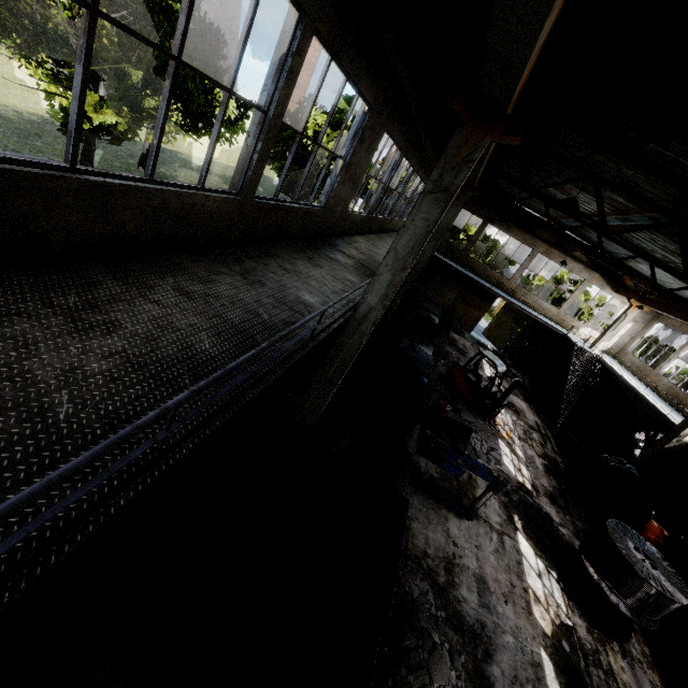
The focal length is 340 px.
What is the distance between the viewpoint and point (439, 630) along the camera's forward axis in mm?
6547

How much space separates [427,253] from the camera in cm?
1409

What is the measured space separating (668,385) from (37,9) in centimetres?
3191

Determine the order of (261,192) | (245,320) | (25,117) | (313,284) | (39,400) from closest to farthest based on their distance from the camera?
(39,400), (245,320), (313,284), (25,117), (261,192)

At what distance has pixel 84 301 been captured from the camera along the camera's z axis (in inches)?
130

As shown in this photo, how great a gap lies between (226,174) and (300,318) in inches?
1423

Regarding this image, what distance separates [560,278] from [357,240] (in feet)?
139

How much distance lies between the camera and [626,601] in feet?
28.0

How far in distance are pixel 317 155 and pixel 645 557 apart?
80.6 feet

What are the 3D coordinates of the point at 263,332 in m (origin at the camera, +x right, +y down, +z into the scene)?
(-1.03, -0.15, 4.44)

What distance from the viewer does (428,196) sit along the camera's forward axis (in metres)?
5.31

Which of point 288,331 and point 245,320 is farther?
point 245,320

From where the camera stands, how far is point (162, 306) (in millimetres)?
3848

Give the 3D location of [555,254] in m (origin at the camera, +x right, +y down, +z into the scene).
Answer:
(14.91, -6.34, 24.28)

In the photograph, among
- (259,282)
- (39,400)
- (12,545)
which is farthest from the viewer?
(259,282)

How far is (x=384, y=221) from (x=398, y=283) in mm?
13285

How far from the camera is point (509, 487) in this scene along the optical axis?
1203 cm

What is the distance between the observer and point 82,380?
261cm

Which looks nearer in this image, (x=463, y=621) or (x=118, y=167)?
(x=463, y=621)

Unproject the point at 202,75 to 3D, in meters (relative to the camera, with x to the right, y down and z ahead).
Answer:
(-1.61, -3.05, 3.92)

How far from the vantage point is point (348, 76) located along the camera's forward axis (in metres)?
6.74

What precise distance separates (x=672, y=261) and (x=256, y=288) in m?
19.8

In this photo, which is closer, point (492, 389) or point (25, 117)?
point (492, 389)
